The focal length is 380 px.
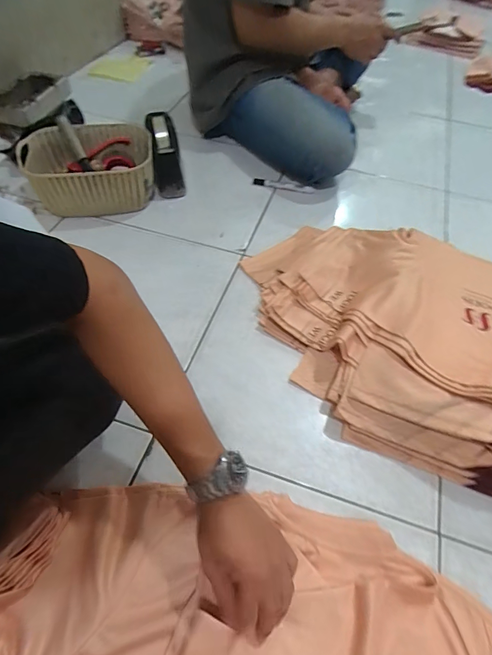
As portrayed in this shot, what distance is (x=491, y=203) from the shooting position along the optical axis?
93.9 centimetres

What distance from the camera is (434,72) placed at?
3.935ft

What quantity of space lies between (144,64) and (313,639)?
1480mm

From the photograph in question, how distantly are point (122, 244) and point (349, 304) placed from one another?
0.47m

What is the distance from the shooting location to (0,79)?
2.859 ft

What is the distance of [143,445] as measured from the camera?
0.53 meters

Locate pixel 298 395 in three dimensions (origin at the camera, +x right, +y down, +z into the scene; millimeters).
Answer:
(83, 107, 594)

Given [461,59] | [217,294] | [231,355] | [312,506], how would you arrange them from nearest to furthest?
[312,506] < [231,355] < [217,294] < [461,59]

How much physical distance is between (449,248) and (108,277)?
62.2 centimetres

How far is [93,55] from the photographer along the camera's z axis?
1072 millimetres

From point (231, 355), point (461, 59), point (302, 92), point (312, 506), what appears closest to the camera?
point (312, 506)

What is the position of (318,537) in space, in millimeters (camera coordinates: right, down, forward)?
(88, 255, 461)

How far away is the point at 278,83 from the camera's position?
874mm

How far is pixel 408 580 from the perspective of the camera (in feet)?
1.44

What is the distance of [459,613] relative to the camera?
42.3cm

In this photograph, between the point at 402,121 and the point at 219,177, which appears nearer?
the point at 219,177

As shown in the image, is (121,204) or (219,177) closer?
(121,204)

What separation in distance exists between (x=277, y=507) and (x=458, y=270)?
49.8 cm

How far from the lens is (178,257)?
0.76m

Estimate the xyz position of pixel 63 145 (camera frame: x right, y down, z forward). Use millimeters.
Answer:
(-381, -382, 796)

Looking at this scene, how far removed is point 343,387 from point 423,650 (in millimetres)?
301

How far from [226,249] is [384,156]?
562mm

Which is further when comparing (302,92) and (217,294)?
(302,92)
